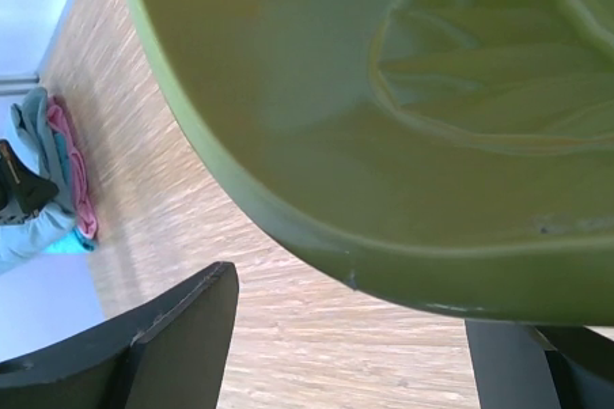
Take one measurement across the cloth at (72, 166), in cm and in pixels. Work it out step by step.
True size ≈ 22.2 cm
Edges: (53, 97), (93, 237)
Size in the image = sqrt((93 - 53)^2 + (237 - 97)^2) = 146 px
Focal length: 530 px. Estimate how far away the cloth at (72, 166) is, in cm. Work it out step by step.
Depth = focal length * true size / size in the image = 530 * 22.2 / 146 = 80.6 cm
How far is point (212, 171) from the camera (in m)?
0.094
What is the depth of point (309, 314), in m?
0.401
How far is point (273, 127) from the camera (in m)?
0.097
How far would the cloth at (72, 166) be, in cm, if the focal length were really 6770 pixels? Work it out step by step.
Depth = focal length * true size / size in the image = 6770 * 22.2 / 146 = 1029.4 cm
